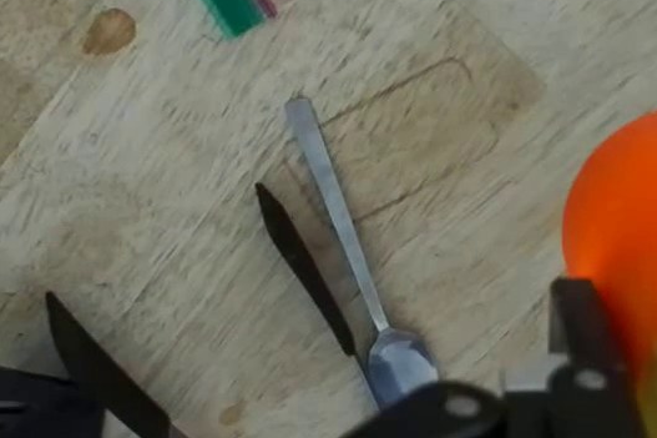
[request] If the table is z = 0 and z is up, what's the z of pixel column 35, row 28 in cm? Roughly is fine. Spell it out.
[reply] Zero centimetres.
